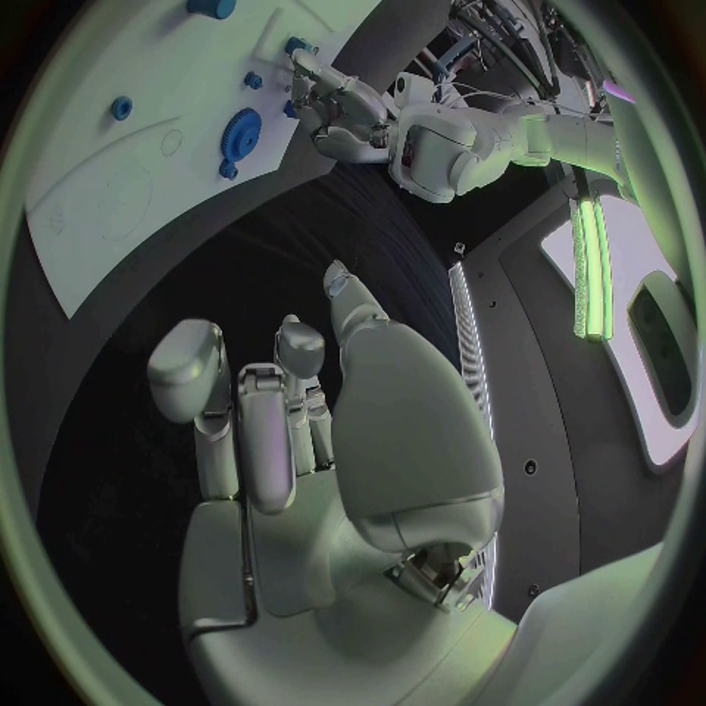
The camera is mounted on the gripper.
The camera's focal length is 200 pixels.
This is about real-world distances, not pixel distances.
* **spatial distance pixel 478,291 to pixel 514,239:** 2.8 feet
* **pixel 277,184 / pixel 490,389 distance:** 6.2 feet
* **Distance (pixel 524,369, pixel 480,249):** 6.4 feet
